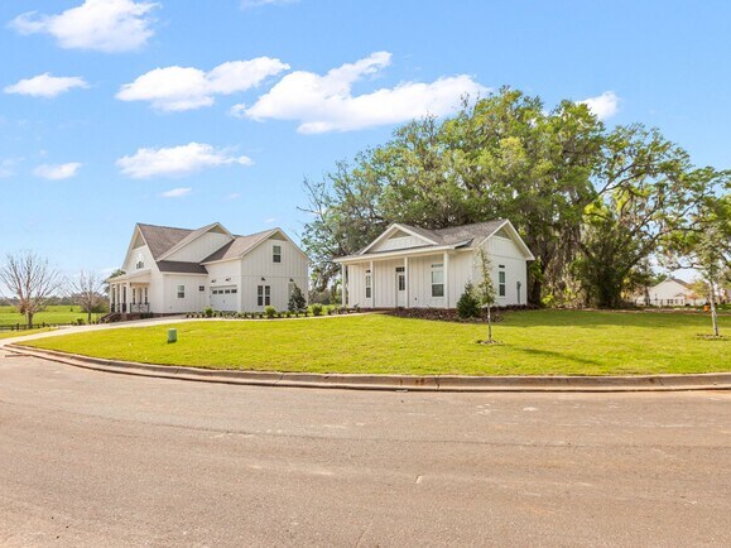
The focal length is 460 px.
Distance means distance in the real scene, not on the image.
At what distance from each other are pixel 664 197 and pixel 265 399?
33864mm

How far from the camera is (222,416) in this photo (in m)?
7.27

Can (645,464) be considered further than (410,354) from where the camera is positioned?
No

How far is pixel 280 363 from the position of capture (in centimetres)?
1136

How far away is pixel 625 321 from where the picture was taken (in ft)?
66.3

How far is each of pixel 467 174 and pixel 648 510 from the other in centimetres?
3044

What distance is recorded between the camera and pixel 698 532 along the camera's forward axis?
10.9ft

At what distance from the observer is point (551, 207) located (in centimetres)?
3046

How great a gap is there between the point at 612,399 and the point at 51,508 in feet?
25.9

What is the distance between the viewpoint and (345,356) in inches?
466

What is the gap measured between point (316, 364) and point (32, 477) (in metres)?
6.72

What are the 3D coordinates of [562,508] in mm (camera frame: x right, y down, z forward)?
(1639, 1948, 3748)

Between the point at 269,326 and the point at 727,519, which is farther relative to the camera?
the point at 269,326

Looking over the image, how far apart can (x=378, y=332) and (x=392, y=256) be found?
32.7ft

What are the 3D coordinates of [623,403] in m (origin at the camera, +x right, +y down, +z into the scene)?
(4.26, 2.14, 7.43)

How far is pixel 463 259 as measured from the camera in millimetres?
24432

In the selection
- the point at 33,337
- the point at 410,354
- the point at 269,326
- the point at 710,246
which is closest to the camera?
the point at 410,354

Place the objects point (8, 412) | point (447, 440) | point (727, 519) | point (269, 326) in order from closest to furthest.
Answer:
point (727, 519), point (447, 440), point (8, 412), point (269, 326)

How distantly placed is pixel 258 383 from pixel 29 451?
4779 mm

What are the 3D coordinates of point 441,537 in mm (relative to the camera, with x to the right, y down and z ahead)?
(556, 1928, 3327)

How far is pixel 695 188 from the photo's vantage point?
3069 centimetres

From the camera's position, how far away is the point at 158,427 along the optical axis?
664 centimetres

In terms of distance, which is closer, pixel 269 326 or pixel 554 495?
pixel 554 495
